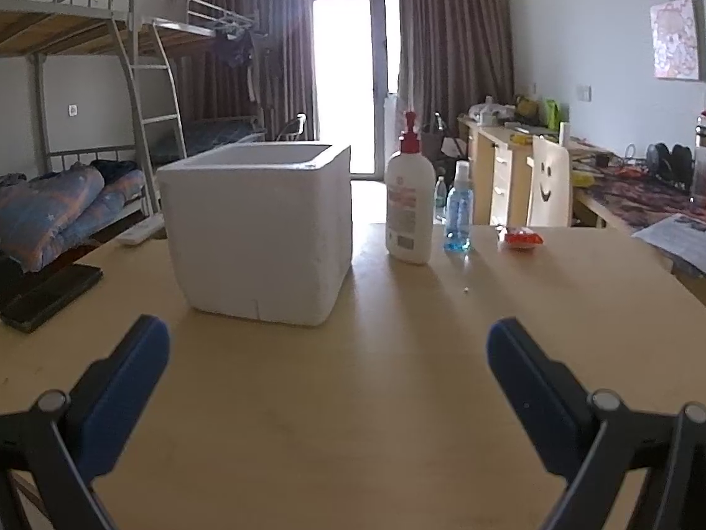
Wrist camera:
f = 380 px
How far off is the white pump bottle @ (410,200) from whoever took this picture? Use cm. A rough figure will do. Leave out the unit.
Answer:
47
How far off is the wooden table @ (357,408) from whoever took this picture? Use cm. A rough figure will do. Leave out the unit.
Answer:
26
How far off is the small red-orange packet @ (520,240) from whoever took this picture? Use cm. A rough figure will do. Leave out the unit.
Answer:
51
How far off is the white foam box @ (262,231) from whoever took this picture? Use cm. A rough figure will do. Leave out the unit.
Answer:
34
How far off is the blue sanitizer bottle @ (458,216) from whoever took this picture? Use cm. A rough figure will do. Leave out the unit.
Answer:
52
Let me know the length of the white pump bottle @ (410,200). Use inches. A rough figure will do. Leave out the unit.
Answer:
8
